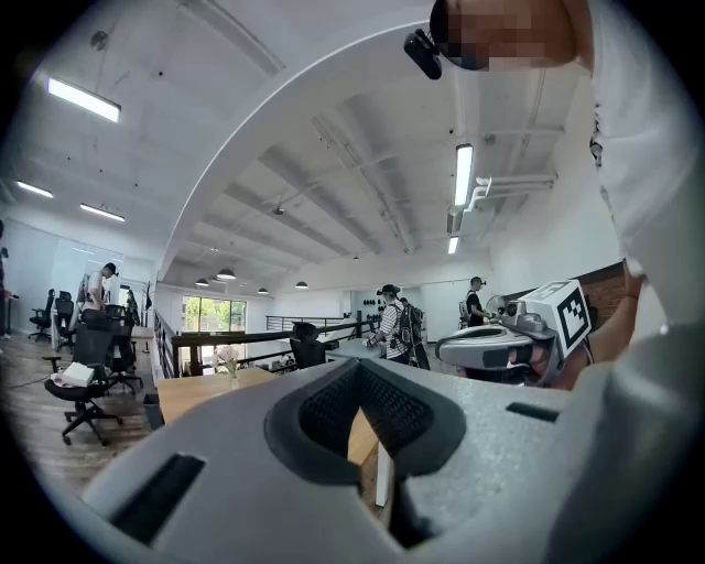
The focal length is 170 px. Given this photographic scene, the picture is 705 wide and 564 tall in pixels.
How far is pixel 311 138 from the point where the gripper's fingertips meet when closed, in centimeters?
288.9

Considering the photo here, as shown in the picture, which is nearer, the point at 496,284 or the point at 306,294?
the point at 496,284

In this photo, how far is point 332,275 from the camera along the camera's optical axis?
6896 mm

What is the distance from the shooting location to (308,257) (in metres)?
6.636

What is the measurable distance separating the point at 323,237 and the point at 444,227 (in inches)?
150.85

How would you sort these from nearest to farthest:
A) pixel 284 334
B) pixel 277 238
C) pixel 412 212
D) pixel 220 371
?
pixel 220 371 → pixel 284 334 → pixel 412 212 → pixel 277 238

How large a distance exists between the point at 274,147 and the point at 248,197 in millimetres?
1636

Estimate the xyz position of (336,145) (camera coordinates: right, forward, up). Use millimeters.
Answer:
(-238, 1887, 1794)

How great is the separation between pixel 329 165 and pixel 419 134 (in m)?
1.514

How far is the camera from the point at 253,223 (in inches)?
166.32

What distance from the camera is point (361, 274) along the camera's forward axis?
6560 millimetres

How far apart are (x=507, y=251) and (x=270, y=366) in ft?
35.290

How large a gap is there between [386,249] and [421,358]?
5128 mm

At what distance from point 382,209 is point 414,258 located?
10.183 ft

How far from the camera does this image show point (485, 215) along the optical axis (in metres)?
3.246

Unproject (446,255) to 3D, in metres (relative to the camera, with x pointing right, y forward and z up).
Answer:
(3.337, 5.513, 0.850)

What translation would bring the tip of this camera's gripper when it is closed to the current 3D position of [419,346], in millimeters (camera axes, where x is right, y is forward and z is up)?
(773, 1731, -766)

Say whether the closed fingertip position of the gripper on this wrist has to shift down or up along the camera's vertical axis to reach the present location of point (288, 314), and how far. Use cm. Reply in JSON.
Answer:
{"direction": "down", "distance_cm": 147.4}

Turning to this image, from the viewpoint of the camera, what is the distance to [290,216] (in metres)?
4.189

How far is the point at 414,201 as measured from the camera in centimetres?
331.0

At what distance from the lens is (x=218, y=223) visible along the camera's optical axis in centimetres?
370.7

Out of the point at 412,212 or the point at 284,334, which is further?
the point at 412,212

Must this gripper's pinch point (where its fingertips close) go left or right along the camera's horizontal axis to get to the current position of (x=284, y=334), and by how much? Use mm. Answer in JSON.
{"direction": "left", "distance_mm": 767}

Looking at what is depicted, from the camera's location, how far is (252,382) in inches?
35.29

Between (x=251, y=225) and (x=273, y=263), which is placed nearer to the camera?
(x=251, y=225)

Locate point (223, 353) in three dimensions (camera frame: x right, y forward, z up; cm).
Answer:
(-66.0, 66.7, -37.7)

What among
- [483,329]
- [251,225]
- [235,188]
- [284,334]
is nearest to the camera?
[483,329]
